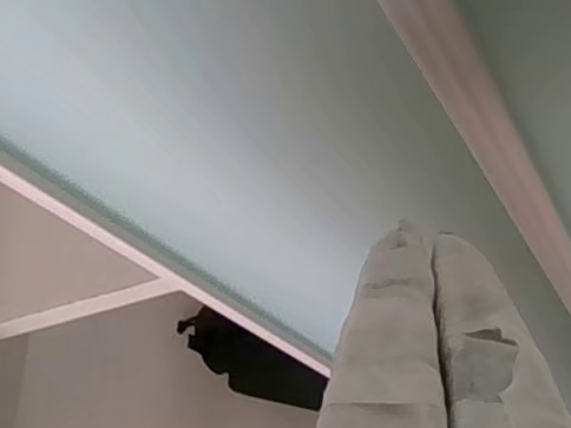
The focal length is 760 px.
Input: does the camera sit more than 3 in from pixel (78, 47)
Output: Yes.
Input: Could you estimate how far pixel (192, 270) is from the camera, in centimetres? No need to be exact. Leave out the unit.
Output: 32
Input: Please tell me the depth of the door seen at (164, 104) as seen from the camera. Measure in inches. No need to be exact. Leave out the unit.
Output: 9
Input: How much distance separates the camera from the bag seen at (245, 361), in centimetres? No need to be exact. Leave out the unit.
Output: 92
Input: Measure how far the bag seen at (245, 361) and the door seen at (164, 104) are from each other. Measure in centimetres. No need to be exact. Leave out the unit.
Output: 73
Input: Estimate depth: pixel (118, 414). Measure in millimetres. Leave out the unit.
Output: 1074
